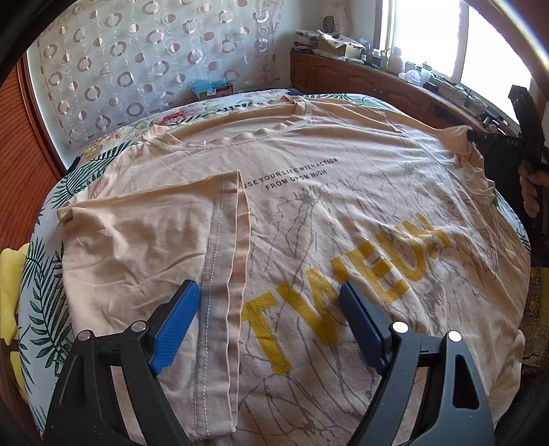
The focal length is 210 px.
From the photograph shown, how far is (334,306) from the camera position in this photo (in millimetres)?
108

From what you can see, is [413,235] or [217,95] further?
[217,95]

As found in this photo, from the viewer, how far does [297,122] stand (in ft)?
0.78

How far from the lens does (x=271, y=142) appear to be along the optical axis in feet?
0.69

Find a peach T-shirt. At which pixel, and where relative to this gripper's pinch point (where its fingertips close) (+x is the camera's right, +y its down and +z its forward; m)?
[343,192], offset (0.061, -0.066, 0.033)

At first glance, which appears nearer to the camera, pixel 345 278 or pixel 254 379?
pixel 254 379

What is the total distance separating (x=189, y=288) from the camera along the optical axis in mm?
99

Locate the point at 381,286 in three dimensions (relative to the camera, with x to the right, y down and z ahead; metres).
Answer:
(0.068, 0.034, 0.112)

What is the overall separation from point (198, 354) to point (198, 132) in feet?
0.77

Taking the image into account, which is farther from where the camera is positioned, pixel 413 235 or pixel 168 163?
pixel 168 163

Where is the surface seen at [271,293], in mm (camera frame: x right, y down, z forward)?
(1, 34, 114)

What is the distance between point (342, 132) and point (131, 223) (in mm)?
240

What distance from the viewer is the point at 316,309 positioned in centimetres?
10.7

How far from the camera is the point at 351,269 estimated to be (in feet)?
0.40

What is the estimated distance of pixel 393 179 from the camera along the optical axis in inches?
6.94

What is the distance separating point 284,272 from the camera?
121 millimetres

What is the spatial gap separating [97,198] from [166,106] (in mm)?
1809

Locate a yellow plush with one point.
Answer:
(10, 274)

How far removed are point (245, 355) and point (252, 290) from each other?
0.04 meters
